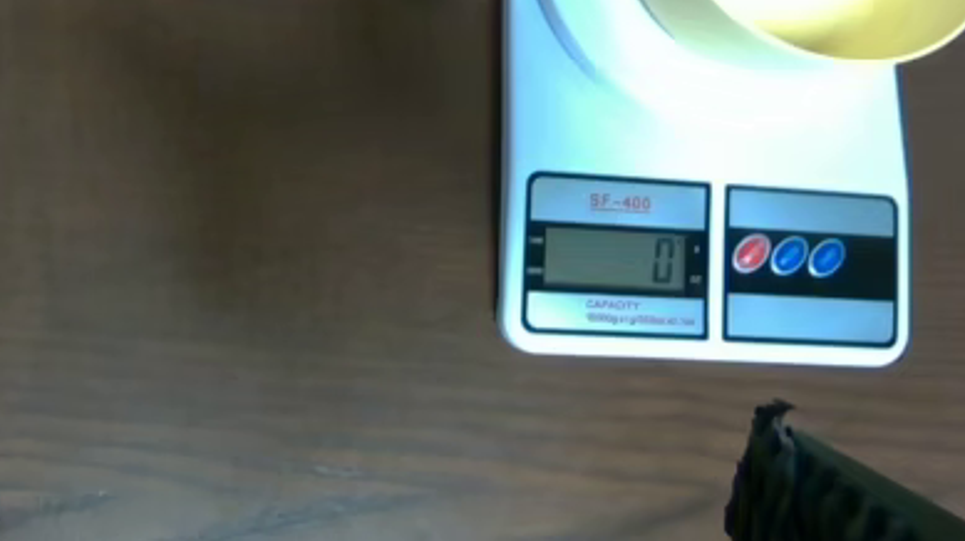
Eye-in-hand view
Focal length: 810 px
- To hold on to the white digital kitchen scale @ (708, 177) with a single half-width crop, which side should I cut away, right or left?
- Left.
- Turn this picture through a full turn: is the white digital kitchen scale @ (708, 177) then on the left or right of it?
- Right.
